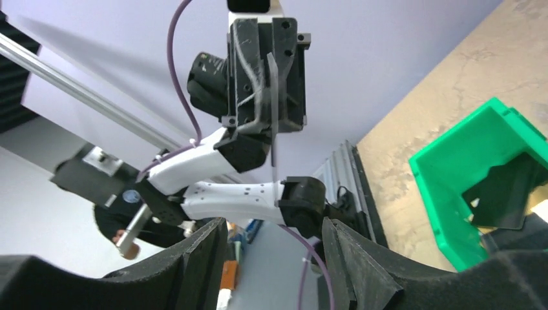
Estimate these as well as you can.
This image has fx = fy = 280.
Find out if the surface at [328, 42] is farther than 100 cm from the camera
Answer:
no
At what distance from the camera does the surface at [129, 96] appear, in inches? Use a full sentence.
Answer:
The surface at [129, 96] sits 31.4 in from the camera.
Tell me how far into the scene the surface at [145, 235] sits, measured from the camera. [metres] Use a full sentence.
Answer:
Seen from the camera, the surface at [145, 235] lies at a depth of 1.674 m.
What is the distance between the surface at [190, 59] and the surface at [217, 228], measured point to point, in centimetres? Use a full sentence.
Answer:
The real-world distance between the surface at [190, 59] and the surface at [217, 228] is approximately 65.0 cm.
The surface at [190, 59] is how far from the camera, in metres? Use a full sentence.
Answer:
From the viewpoint of this photo, the surface at [190, 59] is 0.678 m away.
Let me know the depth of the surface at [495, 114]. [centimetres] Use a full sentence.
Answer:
The surface at [495, 114] is at a depth of 31.2 cm.
